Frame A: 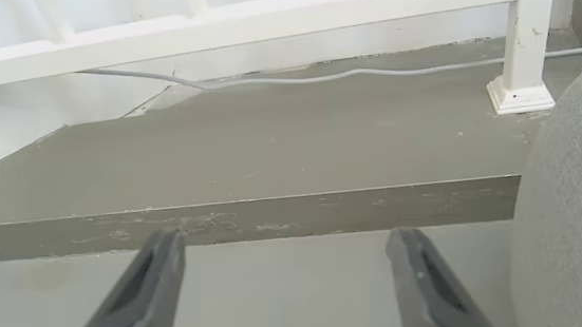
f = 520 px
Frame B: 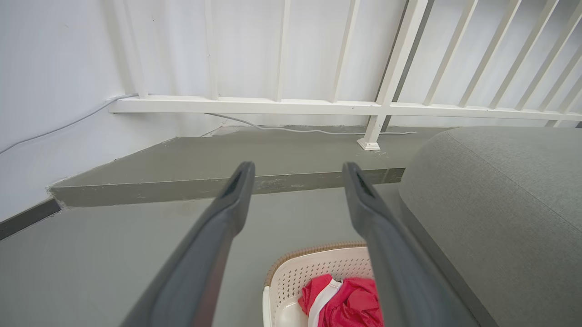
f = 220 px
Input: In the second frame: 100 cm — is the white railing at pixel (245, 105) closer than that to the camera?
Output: yep
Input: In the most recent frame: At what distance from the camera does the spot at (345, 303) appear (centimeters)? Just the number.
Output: 41.2
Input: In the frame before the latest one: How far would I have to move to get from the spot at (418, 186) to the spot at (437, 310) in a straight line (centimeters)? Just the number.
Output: 54.7
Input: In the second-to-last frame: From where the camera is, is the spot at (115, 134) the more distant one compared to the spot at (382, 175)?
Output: yep
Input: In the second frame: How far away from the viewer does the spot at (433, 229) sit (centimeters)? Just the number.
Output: 50.7
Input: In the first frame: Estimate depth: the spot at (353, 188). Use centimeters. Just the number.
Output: 63.2
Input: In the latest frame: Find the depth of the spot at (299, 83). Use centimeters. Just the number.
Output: 93.7
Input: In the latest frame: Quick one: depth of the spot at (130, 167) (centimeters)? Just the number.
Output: 63.8
